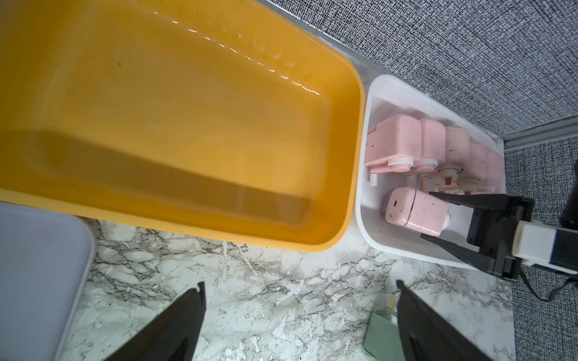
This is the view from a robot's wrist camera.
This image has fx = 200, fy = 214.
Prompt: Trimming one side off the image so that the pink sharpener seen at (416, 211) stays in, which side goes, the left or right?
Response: left

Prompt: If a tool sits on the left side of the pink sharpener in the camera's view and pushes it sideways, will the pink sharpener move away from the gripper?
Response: yes

